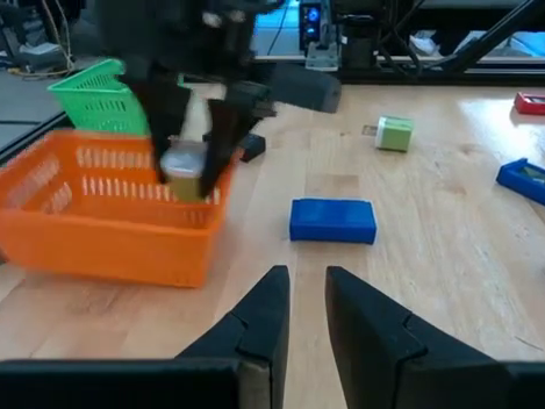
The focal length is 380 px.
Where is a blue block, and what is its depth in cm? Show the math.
Location: (328, 220)
Edge pixels: (291, 218), (374, 222)
Size in pixels = sqrt((374 - 291)^2 + (222 - 218)^2) = 83 px
True size ≈ 6.0 cm
Depth = focal length * true size / size in pixels = 380 * 6.0 / 83 = 27.5 cm
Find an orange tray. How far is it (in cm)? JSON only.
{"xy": [83, 196], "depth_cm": 31.6}
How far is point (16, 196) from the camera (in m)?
0.25
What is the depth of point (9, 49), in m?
3.64
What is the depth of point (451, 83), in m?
0.56
